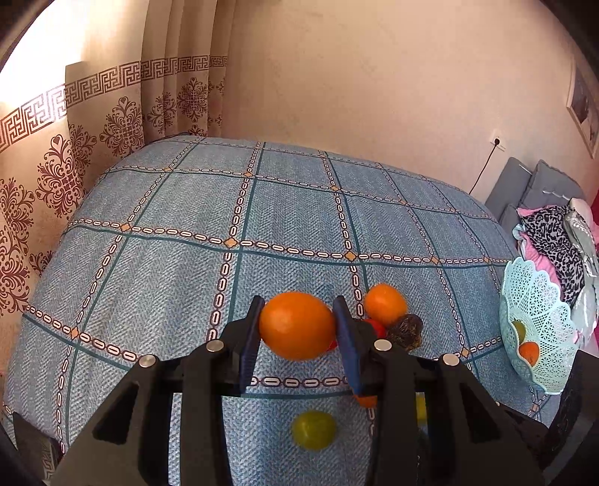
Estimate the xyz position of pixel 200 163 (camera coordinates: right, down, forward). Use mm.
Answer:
(-150, -128, 321)

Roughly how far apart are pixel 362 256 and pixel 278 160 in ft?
0.733

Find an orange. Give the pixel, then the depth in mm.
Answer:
[298,326], 96 mm

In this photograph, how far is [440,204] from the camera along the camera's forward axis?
38.5 centimetres

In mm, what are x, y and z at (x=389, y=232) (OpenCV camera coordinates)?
(123, -17, 289)

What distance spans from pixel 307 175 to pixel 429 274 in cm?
23.1

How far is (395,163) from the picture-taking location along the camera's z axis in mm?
1089

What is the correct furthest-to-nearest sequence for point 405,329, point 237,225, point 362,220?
point 362,220, point 237,225, point 405,329

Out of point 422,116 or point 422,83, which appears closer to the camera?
point 422,83

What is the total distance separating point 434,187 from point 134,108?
658 mm

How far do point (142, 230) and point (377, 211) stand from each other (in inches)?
12.07

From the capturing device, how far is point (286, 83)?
2.718 ft

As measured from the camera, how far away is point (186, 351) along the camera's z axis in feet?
0.479

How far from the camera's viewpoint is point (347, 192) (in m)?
0.341

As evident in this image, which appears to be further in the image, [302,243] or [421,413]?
[302,243]

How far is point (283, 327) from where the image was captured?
0.095 m

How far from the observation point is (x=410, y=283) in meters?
0.239

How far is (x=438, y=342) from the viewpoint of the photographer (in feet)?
0.621
